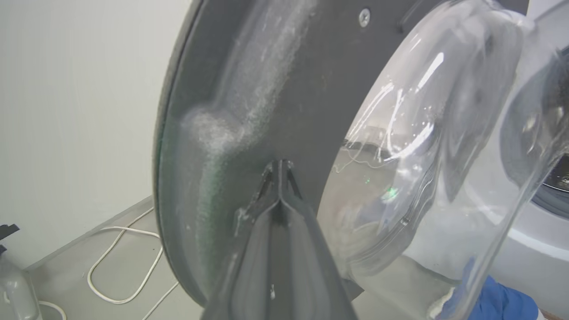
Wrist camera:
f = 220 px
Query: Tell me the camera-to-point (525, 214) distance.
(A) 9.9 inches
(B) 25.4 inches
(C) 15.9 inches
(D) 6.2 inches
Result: C
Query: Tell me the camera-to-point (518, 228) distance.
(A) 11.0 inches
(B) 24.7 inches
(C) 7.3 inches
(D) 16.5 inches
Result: D
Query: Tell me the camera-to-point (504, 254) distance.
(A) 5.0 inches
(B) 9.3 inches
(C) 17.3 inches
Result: C
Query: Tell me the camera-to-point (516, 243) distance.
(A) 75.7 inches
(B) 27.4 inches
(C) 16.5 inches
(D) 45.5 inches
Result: C
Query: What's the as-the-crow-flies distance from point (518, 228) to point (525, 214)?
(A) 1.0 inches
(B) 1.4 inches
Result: B
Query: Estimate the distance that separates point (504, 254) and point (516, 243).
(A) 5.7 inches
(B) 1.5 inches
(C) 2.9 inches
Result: B
